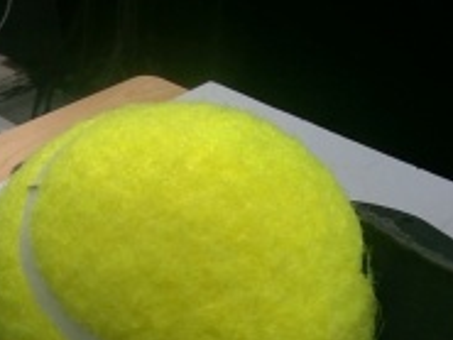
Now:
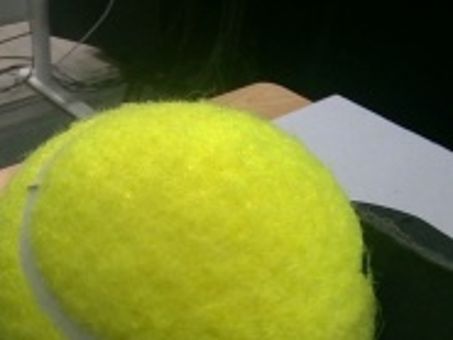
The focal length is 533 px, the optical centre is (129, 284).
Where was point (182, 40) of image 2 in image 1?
[83, 41]
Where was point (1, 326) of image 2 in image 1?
on the gripper
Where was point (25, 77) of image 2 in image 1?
out of view
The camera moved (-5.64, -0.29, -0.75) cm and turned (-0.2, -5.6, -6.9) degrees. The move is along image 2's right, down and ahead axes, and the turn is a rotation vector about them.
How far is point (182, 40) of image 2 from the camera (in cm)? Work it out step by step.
Match in image 1: (83, 41)
Lens distortion: small
With the camera's turn undone = (83, 41) rotated by (0.2, 5.6, 6.9) degrees = (165, 38)
Disparity in x = 165 - 182 = -17 px
Pixels from centre = 165 - 129 = 36 px
Depth = (focal length * move right - pixels from centre * move ahead) / disparity = (533 * (-5.64) - 36 * (-0.75)) / (-17) = (-3006.12 - (-27)) / (-17) = -2979.12 / (-17) = 175.2 cm
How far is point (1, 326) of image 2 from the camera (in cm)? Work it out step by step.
Match in image 1: it moves with the camera, so can't triangulate
Depth by eye ≈ 8.9 cm
